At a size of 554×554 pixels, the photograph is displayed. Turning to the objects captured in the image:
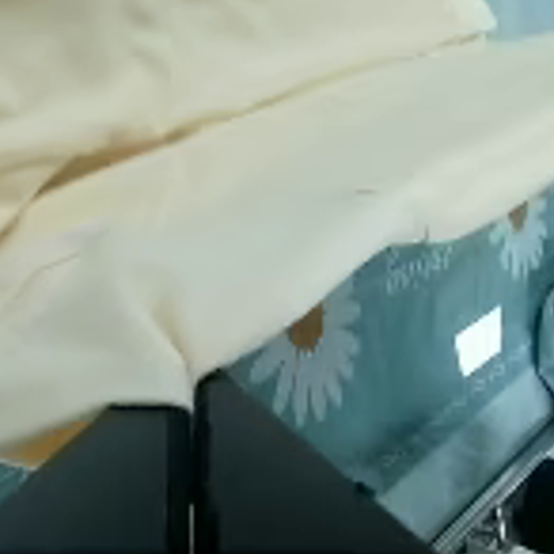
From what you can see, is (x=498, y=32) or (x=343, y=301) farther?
(x=498, y=32)

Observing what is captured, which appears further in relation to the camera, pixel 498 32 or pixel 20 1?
pixel 498 32

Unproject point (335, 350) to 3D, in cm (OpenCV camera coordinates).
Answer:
(3.6, 4.6, 57.7)

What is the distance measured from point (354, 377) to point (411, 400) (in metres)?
0.071

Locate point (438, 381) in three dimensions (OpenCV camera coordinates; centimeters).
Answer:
(11.6, 7.5, 67.4)

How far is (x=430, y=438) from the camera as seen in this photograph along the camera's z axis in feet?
2.171

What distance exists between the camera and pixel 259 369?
0.518 m

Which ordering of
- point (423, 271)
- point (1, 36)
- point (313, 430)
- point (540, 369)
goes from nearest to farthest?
point (1, 36) → point (313, 430) → point (423, 271) → point (540, 369)

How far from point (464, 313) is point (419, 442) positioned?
116 mm

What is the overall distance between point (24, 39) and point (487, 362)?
1.576 ft

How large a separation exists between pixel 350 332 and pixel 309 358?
47 millimetres

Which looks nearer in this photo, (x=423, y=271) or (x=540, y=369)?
(x=423, y=271)

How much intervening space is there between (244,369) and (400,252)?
0.599ft

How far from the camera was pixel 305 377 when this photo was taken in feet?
1.806

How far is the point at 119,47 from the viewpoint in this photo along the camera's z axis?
407 mm

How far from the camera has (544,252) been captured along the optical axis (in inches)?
32.64

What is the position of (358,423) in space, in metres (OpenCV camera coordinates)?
(0.052, 0.093, 0.592)

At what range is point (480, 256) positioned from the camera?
73.4 centimetres

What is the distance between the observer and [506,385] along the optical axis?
0.759 meters

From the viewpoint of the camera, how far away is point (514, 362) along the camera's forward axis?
772 mm

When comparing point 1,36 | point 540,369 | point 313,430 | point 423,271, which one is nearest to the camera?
point 1,36

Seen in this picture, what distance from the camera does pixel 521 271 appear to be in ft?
2.598

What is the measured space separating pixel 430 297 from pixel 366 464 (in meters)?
0.141
